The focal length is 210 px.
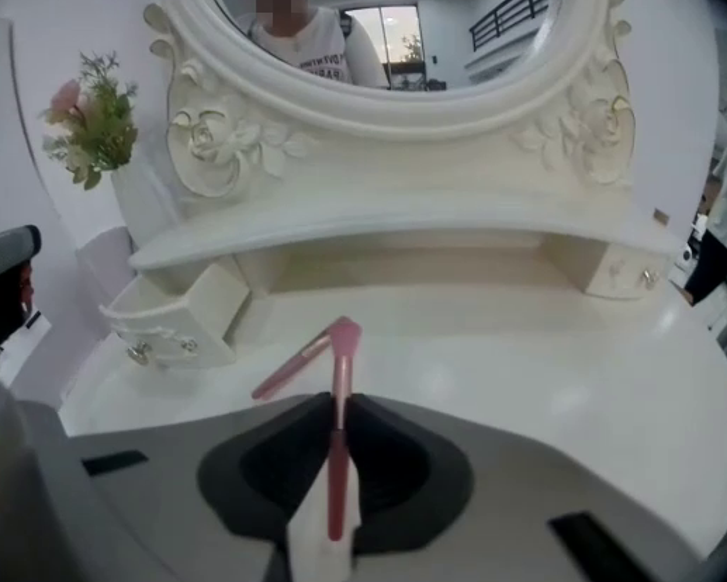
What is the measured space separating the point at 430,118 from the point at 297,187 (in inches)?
6.86

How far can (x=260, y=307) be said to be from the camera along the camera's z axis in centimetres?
22.6

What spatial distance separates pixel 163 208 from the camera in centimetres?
23.8

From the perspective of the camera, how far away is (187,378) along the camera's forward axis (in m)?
0.155

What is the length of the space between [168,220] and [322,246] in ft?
0.848

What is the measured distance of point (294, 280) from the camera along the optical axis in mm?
258

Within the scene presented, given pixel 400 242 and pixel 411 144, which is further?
pixel 400 242

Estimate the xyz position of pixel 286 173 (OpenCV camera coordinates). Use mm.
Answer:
(-94, -147, 233)

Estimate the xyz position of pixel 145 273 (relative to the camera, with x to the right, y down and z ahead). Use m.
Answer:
(-0.268, -0.022, 0.185)

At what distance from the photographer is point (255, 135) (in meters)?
0.200

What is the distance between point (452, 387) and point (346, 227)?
0.474 ft

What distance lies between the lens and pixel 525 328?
6.92 inches

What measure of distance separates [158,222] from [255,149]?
198 millimetres

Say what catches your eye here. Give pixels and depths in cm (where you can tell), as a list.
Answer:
- thin pink stick [339, 468]
- desk [523, 350]: 16.0 cm
- small drawer [213, 305]: 16.5 cm

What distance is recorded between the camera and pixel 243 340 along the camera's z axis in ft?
0.621

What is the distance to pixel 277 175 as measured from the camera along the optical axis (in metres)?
0.234

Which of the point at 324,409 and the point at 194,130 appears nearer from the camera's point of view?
the point at 324,409

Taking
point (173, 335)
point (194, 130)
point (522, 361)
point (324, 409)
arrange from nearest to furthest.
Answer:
point (324, 409), point (173, 335), point (522, 361), point (194, 130)
